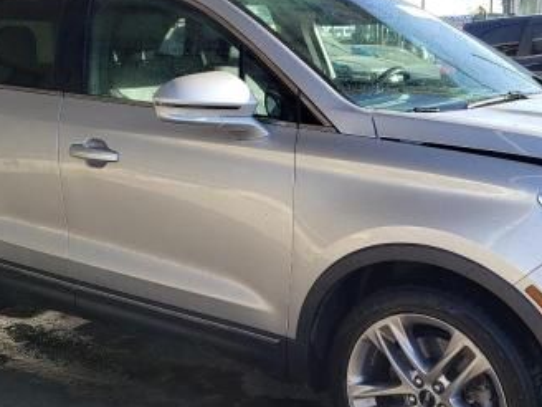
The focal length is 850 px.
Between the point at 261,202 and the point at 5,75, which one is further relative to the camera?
the point at 5,75

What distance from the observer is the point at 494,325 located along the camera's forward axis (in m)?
2.62

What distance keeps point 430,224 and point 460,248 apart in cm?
13

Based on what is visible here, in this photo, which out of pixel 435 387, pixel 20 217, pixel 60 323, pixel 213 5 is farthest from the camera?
pixel 60 323

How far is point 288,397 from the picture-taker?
12.8 feet

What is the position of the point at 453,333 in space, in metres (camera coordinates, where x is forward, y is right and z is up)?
(2.71, 0.59, -0.42)

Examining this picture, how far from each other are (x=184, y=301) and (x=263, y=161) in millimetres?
710

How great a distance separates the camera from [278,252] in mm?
3089

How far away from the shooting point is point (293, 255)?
3048 mm

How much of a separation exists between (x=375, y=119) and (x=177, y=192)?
0.87 m

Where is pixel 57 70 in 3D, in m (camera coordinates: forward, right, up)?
(3.85, -0.92, 0.57)

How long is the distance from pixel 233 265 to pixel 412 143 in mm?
863

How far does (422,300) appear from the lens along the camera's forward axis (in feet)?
9.04

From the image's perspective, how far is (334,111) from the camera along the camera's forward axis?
2.99 m

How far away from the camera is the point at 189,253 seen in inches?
133

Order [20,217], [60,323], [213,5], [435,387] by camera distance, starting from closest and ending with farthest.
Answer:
[435,387], [213,5], [20,217], [60,323]

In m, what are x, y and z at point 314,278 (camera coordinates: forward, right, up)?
(3.01, 0.16, -0.27)

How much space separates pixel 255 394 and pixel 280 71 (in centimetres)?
158

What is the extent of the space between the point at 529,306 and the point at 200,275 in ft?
4.46

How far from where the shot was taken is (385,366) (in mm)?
3000

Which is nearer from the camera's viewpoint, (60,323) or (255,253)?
(255,253)

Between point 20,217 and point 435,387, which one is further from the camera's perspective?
point 20,217

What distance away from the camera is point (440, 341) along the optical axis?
283 cm
